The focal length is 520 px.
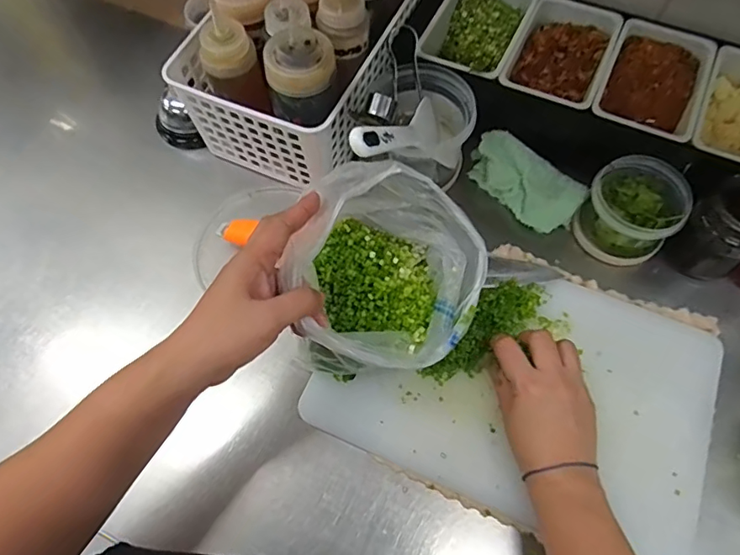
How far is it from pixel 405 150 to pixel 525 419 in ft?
0.81

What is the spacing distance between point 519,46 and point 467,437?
39.2cm

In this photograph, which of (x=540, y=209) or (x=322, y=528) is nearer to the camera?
(x=322, y=528)

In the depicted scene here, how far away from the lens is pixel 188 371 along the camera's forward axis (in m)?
0.30

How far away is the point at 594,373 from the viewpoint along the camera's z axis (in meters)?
0.45

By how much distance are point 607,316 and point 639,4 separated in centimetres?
33.3

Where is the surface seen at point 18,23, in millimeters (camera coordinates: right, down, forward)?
(-583, -421, 860)

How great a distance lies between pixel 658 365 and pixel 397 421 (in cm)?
22.9

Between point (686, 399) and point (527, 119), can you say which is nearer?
point (686, 399)

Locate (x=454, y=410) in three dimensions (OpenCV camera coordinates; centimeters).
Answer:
(7.1, 11.2, 43.4)

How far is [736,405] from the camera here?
0.46 meters

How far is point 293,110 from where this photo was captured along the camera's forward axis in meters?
0.46

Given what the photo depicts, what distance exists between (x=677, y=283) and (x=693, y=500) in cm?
22.3

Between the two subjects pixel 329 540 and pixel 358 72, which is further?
pixel 358 72

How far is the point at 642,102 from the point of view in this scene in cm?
51.1

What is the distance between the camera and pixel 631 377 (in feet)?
1.46

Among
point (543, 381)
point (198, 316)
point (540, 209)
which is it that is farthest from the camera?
point (540, 209)

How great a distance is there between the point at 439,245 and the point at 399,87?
0.19 m

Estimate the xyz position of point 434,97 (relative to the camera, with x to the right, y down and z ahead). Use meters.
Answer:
(0.068, -0.188, 0.543)

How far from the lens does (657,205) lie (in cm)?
48.5

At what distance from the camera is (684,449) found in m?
0.42

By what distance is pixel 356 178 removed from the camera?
38.2 centimetres

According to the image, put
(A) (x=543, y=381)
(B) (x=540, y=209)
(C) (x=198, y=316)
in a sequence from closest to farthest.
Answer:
(C) (x=198, y=316), (A) (x=543, y=381), (B) (x=540, y=209)
